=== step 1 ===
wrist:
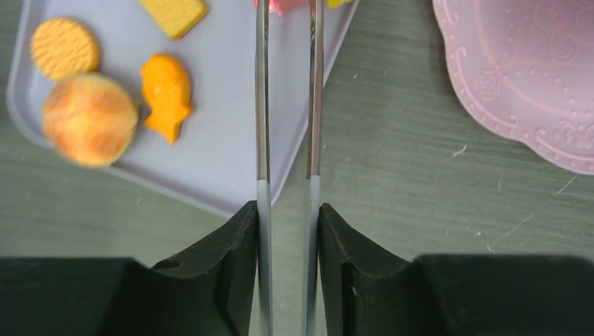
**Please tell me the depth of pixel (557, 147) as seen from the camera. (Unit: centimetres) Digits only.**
21.9

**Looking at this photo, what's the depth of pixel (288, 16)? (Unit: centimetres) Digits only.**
22.1

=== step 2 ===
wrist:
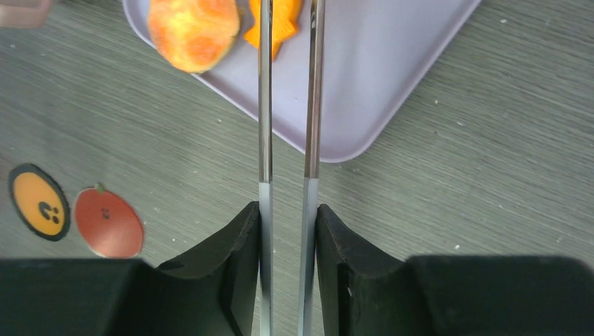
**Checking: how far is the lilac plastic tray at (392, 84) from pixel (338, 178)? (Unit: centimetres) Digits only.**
7.8

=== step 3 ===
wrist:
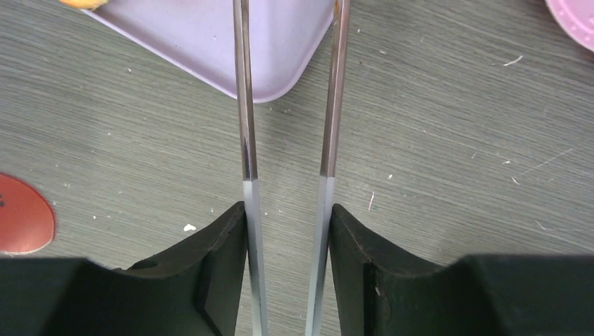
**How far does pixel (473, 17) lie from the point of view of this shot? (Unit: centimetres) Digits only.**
19.5

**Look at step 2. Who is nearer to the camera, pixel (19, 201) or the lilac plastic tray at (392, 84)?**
lilac plastic tray at (392, 84)

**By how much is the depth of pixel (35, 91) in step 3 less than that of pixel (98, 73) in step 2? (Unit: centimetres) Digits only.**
4.5

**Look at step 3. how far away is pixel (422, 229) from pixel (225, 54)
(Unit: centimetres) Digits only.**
20.4

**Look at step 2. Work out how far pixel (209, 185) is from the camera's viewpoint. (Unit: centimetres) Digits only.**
26.8

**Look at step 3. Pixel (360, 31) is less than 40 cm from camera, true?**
yes

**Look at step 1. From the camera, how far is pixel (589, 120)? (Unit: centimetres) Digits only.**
22.5

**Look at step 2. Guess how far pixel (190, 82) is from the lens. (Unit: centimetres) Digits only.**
24.7

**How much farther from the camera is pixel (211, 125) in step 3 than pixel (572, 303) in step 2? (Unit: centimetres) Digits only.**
19.6

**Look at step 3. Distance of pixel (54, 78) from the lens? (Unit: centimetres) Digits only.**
22.0

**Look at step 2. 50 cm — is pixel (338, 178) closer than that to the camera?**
yes

